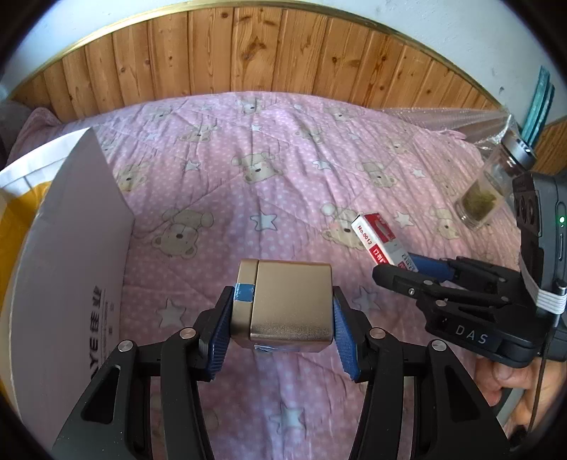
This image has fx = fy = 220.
Query: What's the distance from my viewpoint to pixel column 149, row 141? I need it in inches.
Result: 11.2
Query: What's the distance from my viewpoint to pixel column 307, row 330? I need it in inches.
Result: 3.8
Query: What's the distance from my viewpoint to pixel column 311, row 115? I need it in inches.
Result: 14.7
Query: What's the distance from my viewpoint to pixel column 438, row 263? I need it in inches.
Result: 6.1
Query: What's the distance from my viewpoint to pixel column 361, row 217? I need it in inches.
Result: 6.8
